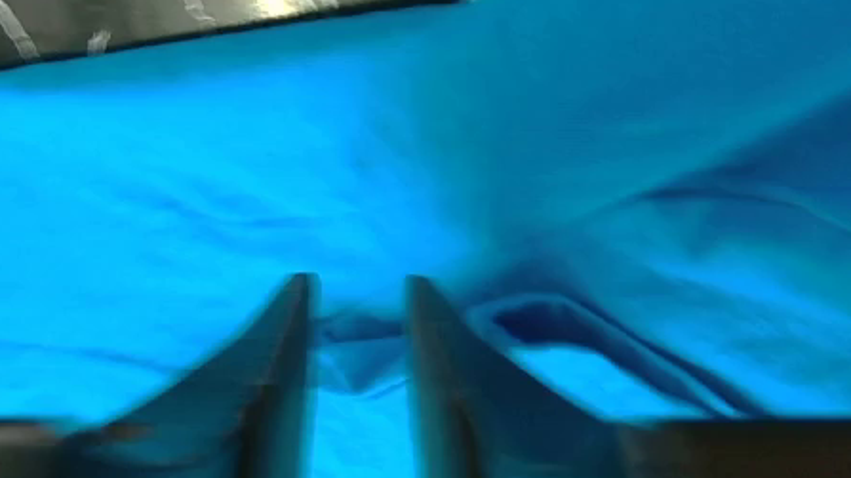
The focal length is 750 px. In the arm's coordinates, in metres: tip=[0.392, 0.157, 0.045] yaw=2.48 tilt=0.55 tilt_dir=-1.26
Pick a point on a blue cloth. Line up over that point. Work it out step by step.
Blue cloth: pixel (688, 138)
Where the gripper would land: (420, 213)
Gap right in the picture ~ 0.052 m
Gap up in the picture ~ 0.034 m
Picture right, in the arm's axes = (cos(yaw), sin(yaw)) = (cos(2.48), sin(2.48)) = (-0.789, 0.614)
Picture up, in the arm's axes = (-sin(yaw), cos(yaw)) = (-0.614, -0.789)
Move = gap right * picture right + gap up * picture up = 0.052 * (-0.789, 0.614) + 0.034 * (-0.614, -0.789) = (-0.062, 0.005) m
New position = tip + move = (0.392, 0.157) + (-0.062, 0.005) = (0.330, 0.162) m
Length of the move = sqrt((-0.062)**2 + 0.005**2) = 0.062 m
Lined up already (within 0.02 m)? 0.062 >= 0.02, so no
